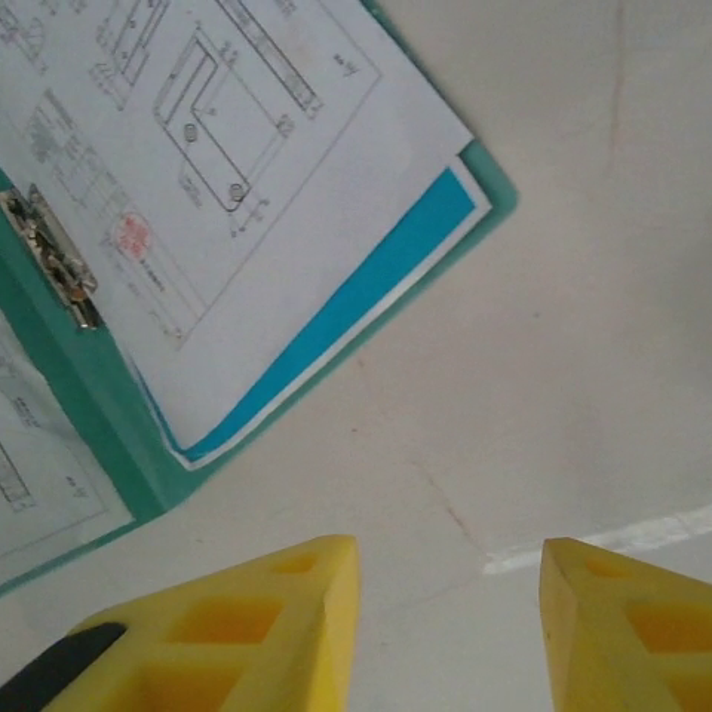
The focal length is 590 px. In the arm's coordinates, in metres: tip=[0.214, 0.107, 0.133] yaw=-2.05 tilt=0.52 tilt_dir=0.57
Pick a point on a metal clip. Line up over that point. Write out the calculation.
Metal clip: at (45, 252)
Spot straight below the gripper: (603, 389)
Gap right in the image ≈ -0.307 m
Gap up in the image ≈ 0.039 m
Image right, in the arm's axes = (cos(yaw), sin(yaw)) = (cos(-2.05), sin(-2.05)) = (-0.461, -0.887)
Image up, in the arm's axes = (-sin(yaw), cos(yaw)) = (0.887, -0.461)
Move = gap right * image right + gap up * image up = -0.307 * (-0.461, -0.887) + 0.039 * (0.887, -0.461) = (0.176, 0.254) m
Target = tip + move = (0.214, 0.107) + (0.176, 0.254) = (0.390, 0.361) m
Distance to move = sqrt(0.176^2 + 0.254^2) = 0.309 m
Lined up to begin with (within 0.02 m)? 0.309 >= 0.02, so no
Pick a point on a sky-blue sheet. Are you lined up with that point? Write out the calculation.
Sky-blue sheet: at (341, 312)
Spot straight below the gripper: (603, 389)
Gap right in the image ≈ -0.107 m
Gap up in the image ≈ 0.020 m
Image right, in the arm's axes = (cos(yaw), sin(yaw)) = (cos(-2.05), sin(-2.05)) = (-0.461, -0.887)
Image up, in the arm's axes = (-sin(yaw), cos(yaw)) = (0.887, -0.461)
Move = gap right * image right + gap up * image up = -0.107 * (-0.461, -0.887) + 0.020 * (0.887, -0.461) = (0.067, 0.086) m
Target = tip + move = (0.214, 0.107) + (0.067, 0.086) = (0.281, 0.193) m
Distance to move = sqrt(0.067^2 + 0.086^2) = 0.109 m
Lined up (within 0.02 m)? 0.109 >= 0.02, so no
